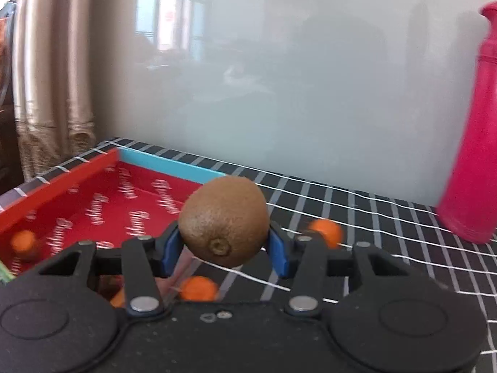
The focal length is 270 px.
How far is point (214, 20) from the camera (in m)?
0.444
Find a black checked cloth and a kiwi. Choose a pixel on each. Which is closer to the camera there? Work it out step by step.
Black checked cloth: pixel (443, 260), depth ≈ 25.1 cm
Kiwi: pixel (224, 221), depth ≈ 10.9 cm
Compare the depths: 10.9 < 25.1
Answer: kiwi
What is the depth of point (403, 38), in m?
0.334
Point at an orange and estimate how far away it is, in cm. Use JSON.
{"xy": [332, 234], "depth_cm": 26.4}
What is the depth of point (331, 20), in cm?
37.2
